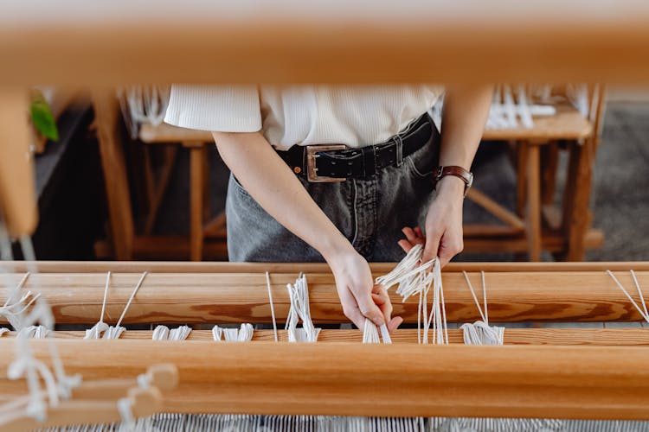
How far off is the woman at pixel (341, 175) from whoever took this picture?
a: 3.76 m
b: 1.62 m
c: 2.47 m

b

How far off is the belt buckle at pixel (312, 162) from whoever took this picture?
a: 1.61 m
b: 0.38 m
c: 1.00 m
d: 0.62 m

a

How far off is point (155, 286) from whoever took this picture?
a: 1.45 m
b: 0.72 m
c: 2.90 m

a

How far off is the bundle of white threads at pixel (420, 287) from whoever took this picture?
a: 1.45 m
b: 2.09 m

a

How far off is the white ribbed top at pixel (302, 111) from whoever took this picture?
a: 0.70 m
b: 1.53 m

b

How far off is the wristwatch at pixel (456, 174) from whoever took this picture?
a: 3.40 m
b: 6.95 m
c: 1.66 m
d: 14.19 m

c

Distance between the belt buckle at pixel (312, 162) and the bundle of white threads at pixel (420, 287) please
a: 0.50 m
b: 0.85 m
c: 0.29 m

c

